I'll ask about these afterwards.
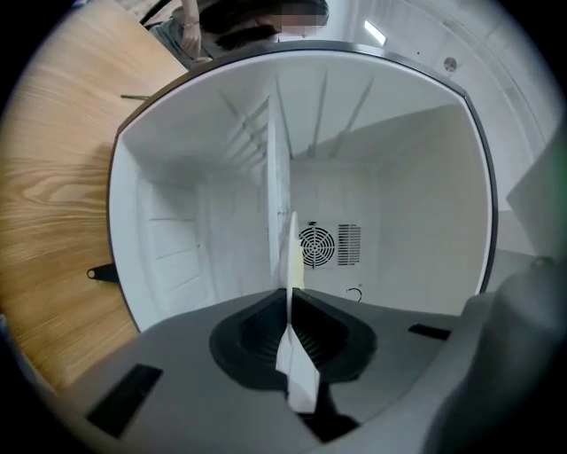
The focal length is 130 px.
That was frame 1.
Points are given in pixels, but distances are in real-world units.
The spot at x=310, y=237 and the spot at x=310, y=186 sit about 9.6 cm from each other.
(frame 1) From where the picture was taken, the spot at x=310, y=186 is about 24.5 cm away.
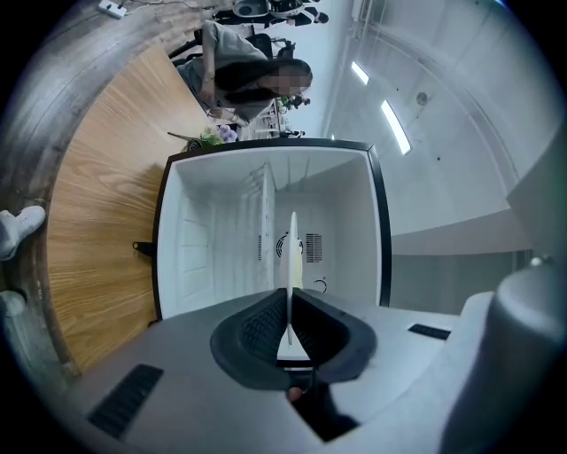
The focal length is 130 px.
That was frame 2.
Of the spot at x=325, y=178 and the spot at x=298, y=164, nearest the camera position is the spot at x=298, y=164.
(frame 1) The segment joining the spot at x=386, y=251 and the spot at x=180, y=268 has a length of 39.1 cm.
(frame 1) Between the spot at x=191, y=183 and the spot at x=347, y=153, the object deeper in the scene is the spot at x=191, y=183.
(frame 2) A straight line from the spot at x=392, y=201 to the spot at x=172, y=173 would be 386.2 cm long.
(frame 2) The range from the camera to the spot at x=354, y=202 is 25.5 cm.
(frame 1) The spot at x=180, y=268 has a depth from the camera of 21.0 cm.
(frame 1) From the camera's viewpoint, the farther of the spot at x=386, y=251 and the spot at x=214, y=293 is the spot at x=214, y=293.
